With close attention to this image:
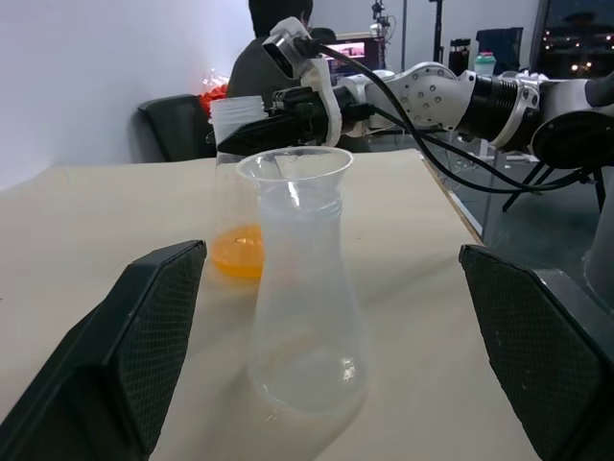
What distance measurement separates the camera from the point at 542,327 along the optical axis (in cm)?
6.7

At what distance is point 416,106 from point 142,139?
0.827 m

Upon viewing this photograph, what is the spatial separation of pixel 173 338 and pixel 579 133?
0.363 m

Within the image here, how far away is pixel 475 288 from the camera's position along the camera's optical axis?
9.5 cm

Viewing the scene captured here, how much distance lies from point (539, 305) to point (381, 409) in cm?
17.1

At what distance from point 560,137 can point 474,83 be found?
0.086m

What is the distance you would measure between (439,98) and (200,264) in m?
0.304

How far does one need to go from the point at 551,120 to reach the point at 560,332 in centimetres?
32.2

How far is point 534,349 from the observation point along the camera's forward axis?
6.9 cm

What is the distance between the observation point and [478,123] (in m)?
0.340

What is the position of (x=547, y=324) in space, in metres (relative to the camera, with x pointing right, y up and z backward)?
(0.043, -0.016, -0.066)

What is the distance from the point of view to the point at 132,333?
6.1 centimetres

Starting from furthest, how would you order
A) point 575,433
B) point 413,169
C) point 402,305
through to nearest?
point 413,169
point 402,305
point 575,433

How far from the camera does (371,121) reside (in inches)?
13.61

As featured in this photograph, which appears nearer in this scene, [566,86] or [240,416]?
[240,416]

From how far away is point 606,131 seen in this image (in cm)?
30.7

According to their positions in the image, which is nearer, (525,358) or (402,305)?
(525,358)

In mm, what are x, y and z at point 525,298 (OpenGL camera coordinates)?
(42, -13, -72)

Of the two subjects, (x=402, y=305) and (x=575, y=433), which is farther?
(x=402, y=305)

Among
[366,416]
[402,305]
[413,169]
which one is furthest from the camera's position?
[413,169]

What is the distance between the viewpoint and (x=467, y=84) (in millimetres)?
330

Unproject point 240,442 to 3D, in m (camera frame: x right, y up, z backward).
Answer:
(-0.035, -0.114, -0.202)

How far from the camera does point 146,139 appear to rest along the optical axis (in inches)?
38.66
